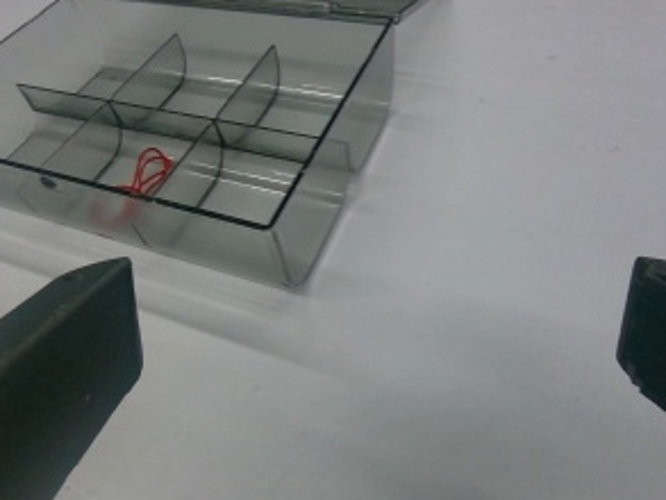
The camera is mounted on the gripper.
### how far away is the box at [310, 228] from the camera in this shot
Give it in inches. No need to be exact. Just the number.
7

### how far away is the surface at [248, 212] from the camera in this shot
Give it in inches. No need to be exact. Just the number.
8

### how far away is the surface at [664, 198] from the camera in this shot
Give it in inches. No need to be exact. Just the number.
8

### how far away is the surface at [296, 396] from the camera in this shot
Give it in inches. No need to be exact. Just the number.
6

### how far away is the surface at [498, 244] from the camera in this shot
Give it in inches. No need to be exact. Just the number.
7

### how far away is the surface at [242, 280] from the camera in this shot
Give it in inches. No need to be exact. Just the number.
7

